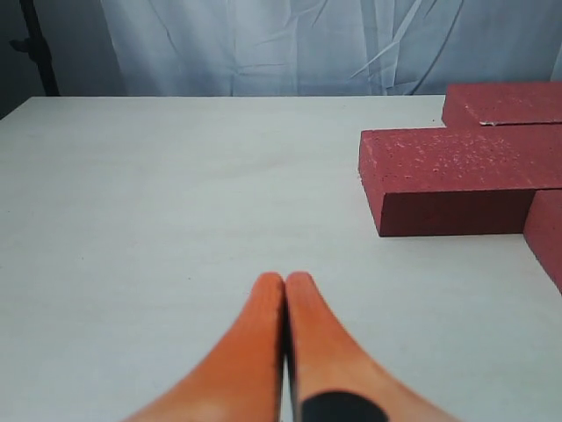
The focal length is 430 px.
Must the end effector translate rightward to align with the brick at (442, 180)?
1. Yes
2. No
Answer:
1
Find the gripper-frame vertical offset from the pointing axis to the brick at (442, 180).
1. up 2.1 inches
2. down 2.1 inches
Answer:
2
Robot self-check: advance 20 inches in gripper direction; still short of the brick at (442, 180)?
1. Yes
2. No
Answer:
2
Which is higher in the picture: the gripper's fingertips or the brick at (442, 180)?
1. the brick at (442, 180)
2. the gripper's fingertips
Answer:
1
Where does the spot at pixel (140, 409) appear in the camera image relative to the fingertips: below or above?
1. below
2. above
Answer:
1
